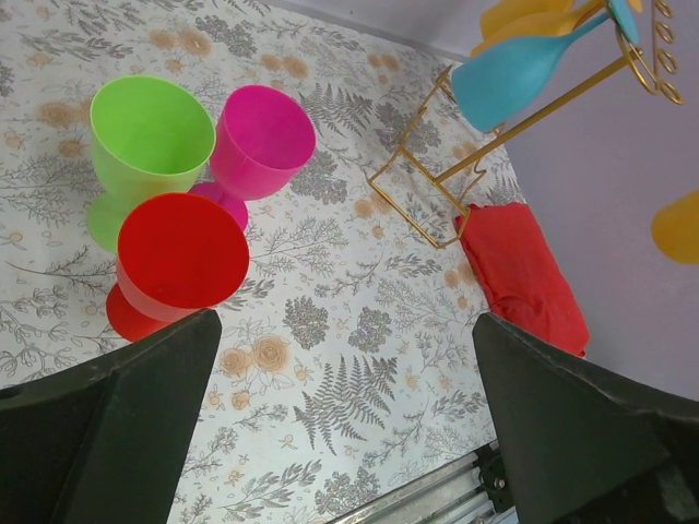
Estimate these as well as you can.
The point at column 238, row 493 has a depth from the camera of 40 cm.
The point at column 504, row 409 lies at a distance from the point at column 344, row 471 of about 39 cm.
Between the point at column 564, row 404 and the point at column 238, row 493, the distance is 39 cm.
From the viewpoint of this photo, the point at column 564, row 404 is 9 cm away.
